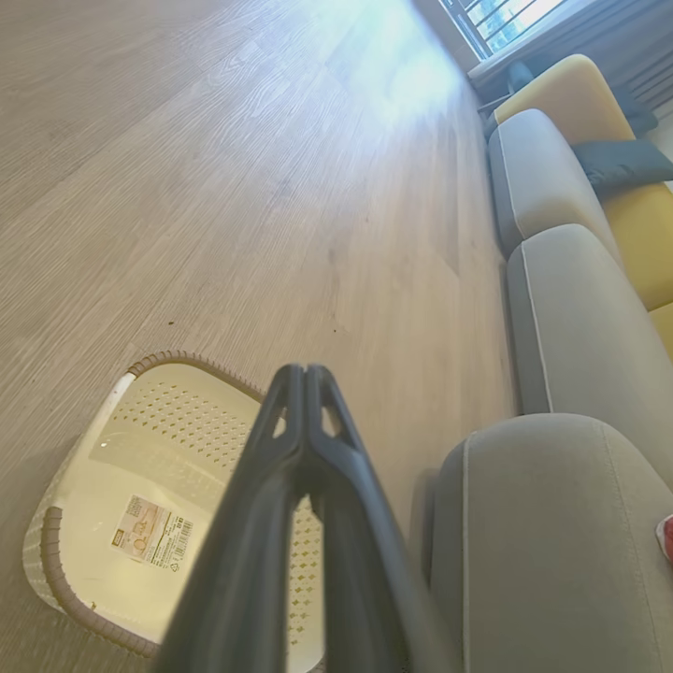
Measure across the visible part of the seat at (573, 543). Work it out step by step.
True span ≈ 31.7 cm
Opposite edges: (430, 543), (657, 543)
Span in pixels = 657 − 430 = 227 px
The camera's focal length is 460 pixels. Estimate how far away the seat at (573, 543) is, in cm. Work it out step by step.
Distance from the camera = focal length × true span / span in pixels = 460 × 31.7 / 227 = 64.2 cm
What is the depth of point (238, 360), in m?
0.68
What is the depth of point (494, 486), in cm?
71.7
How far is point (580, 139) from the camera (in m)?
2.68
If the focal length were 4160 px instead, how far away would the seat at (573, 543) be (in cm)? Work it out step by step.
Distance from the camera = focal length × true span / span in pixels = 4160 × 31.7 / 227 = 580.9 cm
